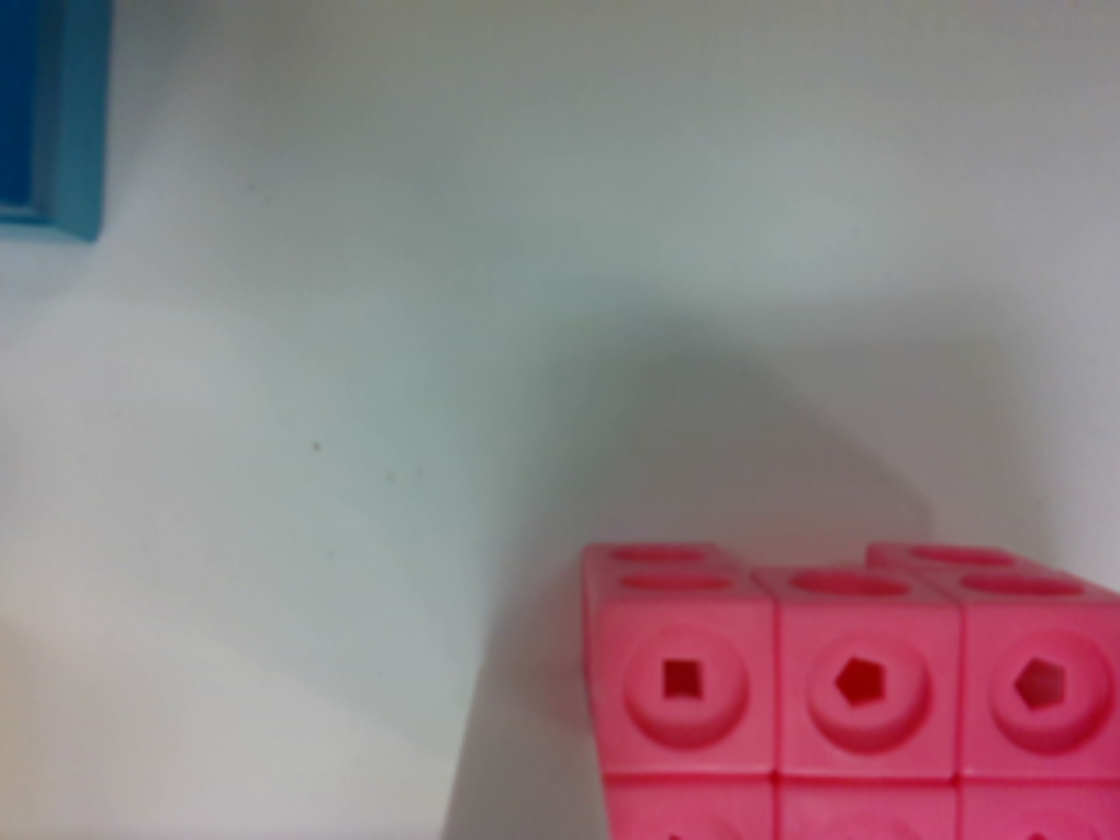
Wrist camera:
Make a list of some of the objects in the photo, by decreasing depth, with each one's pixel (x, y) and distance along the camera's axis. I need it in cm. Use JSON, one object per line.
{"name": "pink linking cube block", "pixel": [880, 554], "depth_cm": 14.7}
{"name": "pink linking cube block", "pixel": [1037, 698], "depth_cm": 12.0}
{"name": "blue plastic tray", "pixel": [54, 54], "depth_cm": 12.0}
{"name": "pink linking cube block", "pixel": [866, 659], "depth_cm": 11.7}
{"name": "pink linking cube block", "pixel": [673, 806], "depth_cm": 11.5}
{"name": "pink linking cube block", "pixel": [677, 645], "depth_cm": 11.5}

